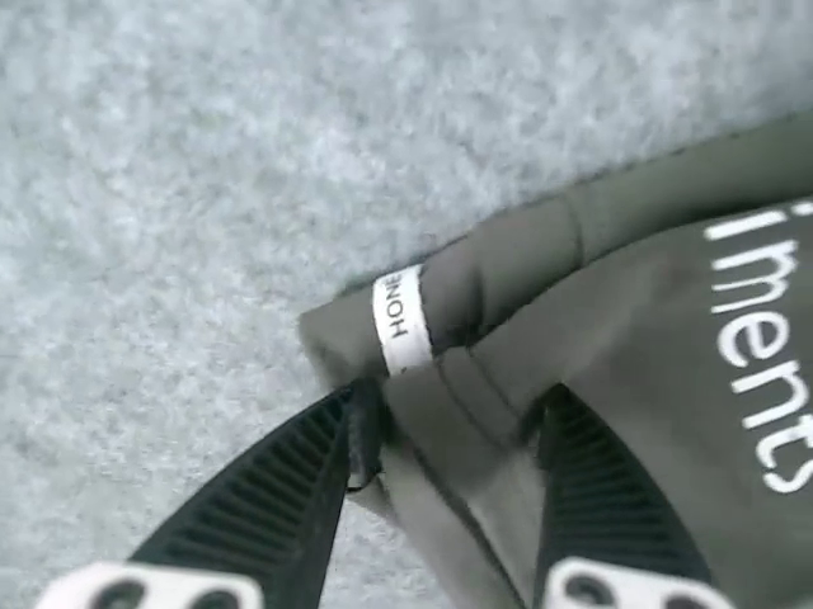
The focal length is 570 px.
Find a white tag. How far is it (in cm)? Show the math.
Position in the image: (399, 317)
Endpoints: (395, 273), (407, 367)
Span in pixels = √((407 − 395)² + (367 − 273)²) = 95 px
True span ≈ 2.2 cm
Distance = focal length × true span / span in pixels = 570 × 2.2 / 95 = 13.2 cm
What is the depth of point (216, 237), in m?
0.128
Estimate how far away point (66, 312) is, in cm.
13.8
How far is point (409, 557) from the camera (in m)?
0.173
